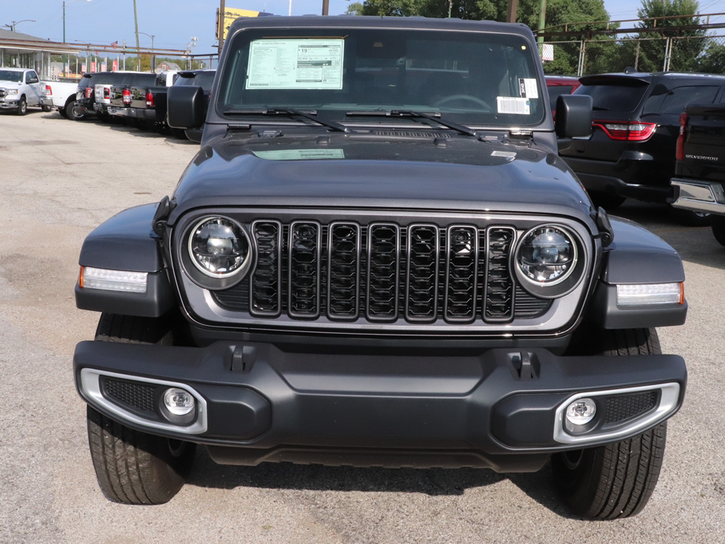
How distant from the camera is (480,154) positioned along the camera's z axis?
3.10m

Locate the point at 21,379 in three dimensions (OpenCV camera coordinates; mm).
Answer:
(-1835, 576, 4384)

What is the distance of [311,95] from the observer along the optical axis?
3688 mm

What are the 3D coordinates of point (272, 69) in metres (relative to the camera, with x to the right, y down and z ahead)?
(-0.42, -0.94, 3.76)

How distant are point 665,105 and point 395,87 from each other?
21.1 ft

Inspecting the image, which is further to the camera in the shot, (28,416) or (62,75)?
(62,75)

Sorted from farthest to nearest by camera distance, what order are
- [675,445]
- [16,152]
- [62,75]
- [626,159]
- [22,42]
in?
[62,75]
[22,42]
[16,152]
[626,159]
[675,445]

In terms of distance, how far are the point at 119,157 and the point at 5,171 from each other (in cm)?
301

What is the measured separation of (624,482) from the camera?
2.90 meters

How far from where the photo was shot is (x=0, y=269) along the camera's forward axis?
270 inches

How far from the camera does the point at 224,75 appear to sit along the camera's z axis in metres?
3.84

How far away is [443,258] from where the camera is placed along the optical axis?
2.49 meters

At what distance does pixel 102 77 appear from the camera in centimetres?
2557

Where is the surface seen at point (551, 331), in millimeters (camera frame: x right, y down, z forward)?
(600, 190, 2580)

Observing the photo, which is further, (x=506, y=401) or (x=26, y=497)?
(x=26, y=497)

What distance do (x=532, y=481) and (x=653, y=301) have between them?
114 centimetres

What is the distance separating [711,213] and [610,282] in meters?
5.65

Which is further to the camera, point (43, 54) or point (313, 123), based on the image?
point (43, 54)

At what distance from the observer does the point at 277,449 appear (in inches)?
100

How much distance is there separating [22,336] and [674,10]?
41.7 meters

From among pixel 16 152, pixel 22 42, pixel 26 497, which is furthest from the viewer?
pixel 22 42

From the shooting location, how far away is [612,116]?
367 inches

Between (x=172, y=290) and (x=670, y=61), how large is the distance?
22.5m
